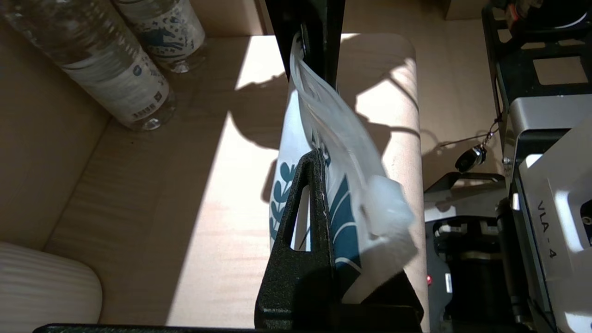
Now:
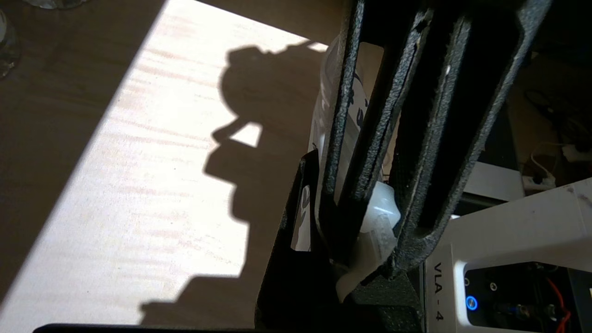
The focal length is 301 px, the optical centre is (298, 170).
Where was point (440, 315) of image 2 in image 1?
[553, 252]
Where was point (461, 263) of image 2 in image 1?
[562, 193]
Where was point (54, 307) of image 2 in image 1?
[216, 238]
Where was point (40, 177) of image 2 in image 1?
[197, 167]
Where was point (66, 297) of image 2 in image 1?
[221, 232]
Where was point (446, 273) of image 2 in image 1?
[549, 209]
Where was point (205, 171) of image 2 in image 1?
hidden
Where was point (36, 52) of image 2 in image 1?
[183, 98]
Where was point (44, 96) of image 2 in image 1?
[191, 122]
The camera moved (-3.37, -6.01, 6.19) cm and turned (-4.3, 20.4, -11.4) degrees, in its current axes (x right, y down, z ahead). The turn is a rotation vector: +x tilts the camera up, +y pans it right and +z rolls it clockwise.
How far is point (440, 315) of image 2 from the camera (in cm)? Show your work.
Same point in image 1: (553, 252)
Lens distortion: small
With the camera's turn undone = (553, 252) rotated by (4.3, -20.4, 11.4) degrees = (391, 245)
Disparity in y = 245 - 315 = -70 px
Pixels from centre = 245 - 170 = 75 px
Depth = (focal length * move down - pixels from centre * move ahead) / disparity = (301 * (-6.01) - 75 * 6.19) / (-70) = (-1809.01 - 464.25) / (-70) = -2273.26 / (-70) = 32.5 cm
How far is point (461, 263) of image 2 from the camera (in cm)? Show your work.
Same point in image 1: (562, 193)
Lens distortion: small
With the camera's turn undone = (562, 193) rotated by (4.3, -20.4, 11.4) degrees = (407, 200)
Disparity in y = 200 - 263 = -63 px
Pixels from centre = 200 - 170 = 30 px
Depth = (focal length * move down - pixels from centre * move ahead) / disparity = (301 * (-6.01) - 30 * 6.19) / (-63) = (-1809.01 - 185.7) / (-63) = -1994.71 / (-63) = 31.7 cm
